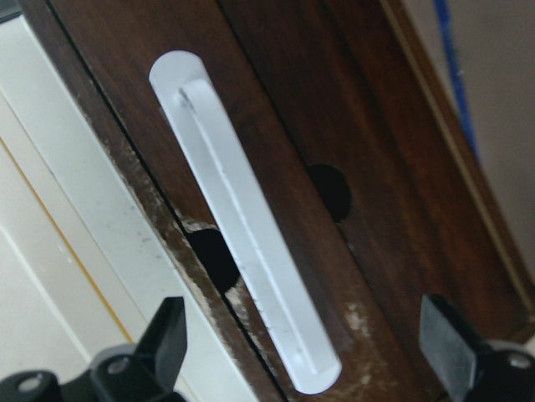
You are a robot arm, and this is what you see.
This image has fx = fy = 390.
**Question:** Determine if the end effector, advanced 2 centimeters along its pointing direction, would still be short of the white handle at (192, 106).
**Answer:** Yes

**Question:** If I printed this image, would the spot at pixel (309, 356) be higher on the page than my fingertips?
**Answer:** No

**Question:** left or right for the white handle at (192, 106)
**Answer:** left

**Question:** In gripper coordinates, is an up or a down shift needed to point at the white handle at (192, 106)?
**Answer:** Up

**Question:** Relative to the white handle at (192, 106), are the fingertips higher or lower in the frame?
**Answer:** Lower

